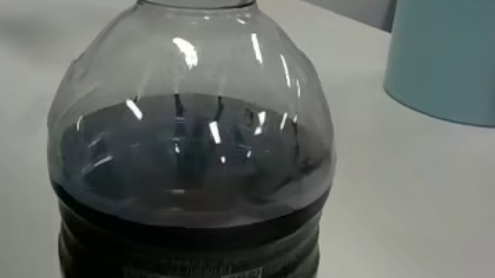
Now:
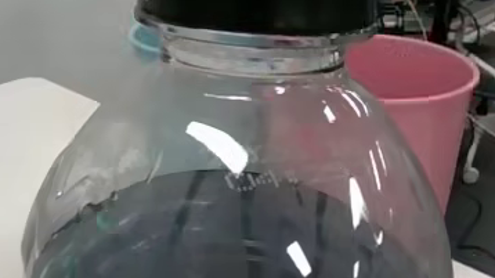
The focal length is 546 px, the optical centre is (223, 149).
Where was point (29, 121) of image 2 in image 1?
hidden
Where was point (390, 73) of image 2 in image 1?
out of view
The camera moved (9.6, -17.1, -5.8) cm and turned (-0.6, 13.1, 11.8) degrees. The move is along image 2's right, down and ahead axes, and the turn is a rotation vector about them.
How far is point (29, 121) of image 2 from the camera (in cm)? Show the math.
Match in image 1: hidden, so can't triangulate
Depth ~ 88.2 cm
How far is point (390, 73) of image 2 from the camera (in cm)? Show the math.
Match in image 1: out of view, so can't triangulate
Depth ~ 49.7 cm
